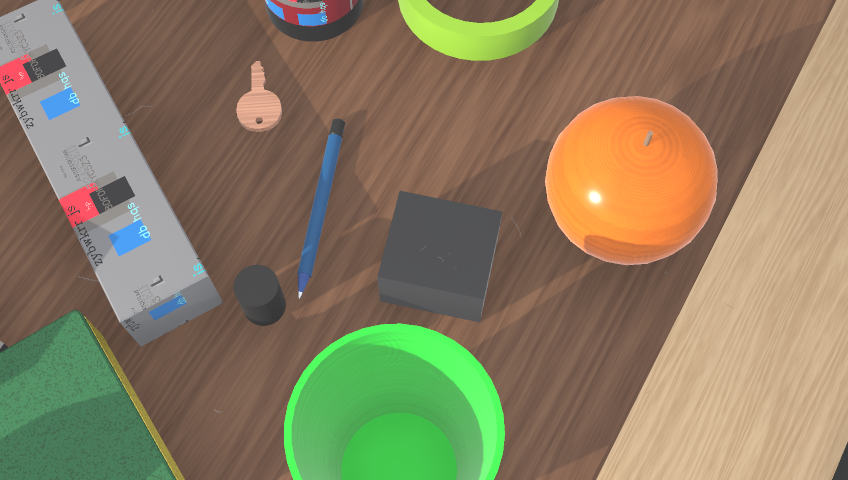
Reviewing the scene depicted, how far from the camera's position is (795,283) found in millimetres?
1491

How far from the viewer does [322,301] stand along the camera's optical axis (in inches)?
20.34

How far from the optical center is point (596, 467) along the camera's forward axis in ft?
1.59

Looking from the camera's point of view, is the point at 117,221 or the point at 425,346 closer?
the point at 425,346

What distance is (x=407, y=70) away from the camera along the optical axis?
570 mm

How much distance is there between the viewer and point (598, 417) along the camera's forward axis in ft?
1.62

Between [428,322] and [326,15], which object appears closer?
[428,322]

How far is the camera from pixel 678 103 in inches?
22.12

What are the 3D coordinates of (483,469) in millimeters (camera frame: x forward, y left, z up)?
(409, -24, -92)

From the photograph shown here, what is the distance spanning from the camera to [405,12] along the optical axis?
574mm

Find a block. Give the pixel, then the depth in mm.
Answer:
(439, 256), 489 mm

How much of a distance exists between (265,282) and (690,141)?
211mm

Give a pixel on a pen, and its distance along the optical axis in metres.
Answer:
(320,204), 0.530 metres

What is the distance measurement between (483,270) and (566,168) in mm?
62

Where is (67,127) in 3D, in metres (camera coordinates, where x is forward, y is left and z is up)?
(0.510, 0.178, 0.056)

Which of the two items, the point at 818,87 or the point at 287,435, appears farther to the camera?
the point at 818,87

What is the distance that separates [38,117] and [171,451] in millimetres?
180

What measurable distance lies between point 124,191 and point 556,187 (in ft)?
0.69

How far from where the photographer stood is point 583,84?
566 mm
